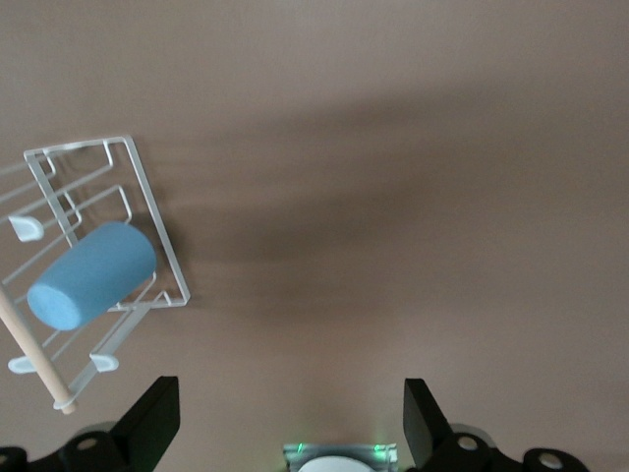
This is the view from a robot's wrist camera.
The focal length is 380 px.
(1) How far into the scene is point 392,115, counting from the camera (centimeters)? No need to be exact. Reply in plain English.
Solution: 38 cm or so.
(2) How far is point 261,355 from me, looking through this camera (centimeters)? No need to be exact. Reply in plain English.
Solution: That's 56 cm.
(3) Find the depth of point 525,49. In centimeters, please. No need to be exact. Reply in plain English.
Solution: Roughly 35 cm.
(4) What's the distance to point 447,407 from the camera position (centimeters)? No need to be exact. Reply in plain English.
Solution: Point 447,407 sits about 57 cm away.
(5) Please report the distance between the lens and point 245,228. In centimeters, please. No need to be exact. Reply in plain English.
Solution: The depth is 46 cm.
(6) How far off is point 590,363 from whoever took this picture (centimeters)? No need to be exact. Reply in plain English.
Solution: Its depth is about 50 cm.
